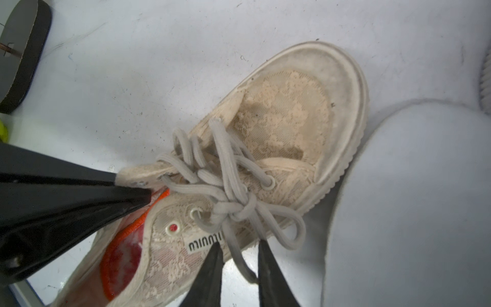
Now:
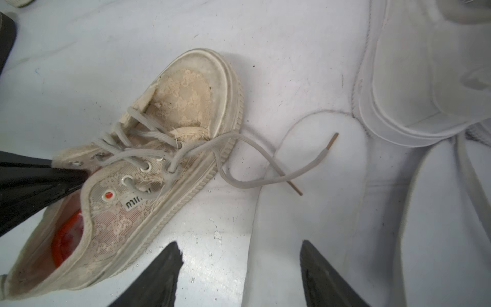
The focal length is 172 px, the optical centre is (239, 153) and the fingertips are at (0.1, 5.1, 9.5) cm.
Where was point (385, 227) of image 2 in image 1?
out of view
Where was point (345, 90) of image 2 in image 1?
[467, 68]
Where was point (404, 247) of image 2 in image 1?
out of view
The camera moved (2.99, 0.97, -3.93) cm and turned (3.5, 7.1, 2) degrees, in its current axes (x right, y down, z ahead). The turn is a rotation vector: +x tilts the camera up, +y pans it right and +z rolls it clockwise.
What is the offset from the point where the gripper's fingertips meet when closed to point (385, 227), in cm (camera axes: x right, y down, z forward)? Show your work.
In image 1: out of view, so can't triangulate
Estimated depth: about 15.0 cm
Right of the camera: about 12.9 cm
Down from the camera: about 6.0 cm
From the fingertips = (right, down, depth) - fingertips = (12.9, 6.0, 15.0) - (0.1, 5.1, 9.5) = (12.8, 0.9, 5.5) cm
Would closing now pinch that exact spot? no
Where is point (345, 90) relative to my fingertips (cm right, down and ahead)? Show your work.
In image 1: (467, 68)
Lens distortion: small
Without the rotation = (467, 68) rotated by (-3.5, -7.1, -2) degrees = (409, 85)
Parallax in x = 409 - 345 = 64 px
Pixels from centre = 409 - 239 = 170 px
Depth = (focal length * move right - pixels from centre * move ahead) / parallax = (172 * 2.99 - 170 * (-3.93)) / 64 = (514.28 - (-668.1)) / 64 = 1182.38 / 64 = 18.5 cm
Right of the camera: about 11.5 cm
Down from the camera: about -6.3 cm
From the fingertips = (right, down, depth) - fingertips = (11.5, -6.3, 18.5) - (0.1, 5.1, 9.5) = (11.4, -11.4, 9.0) cm
Would closing now pinch that exact spot? no
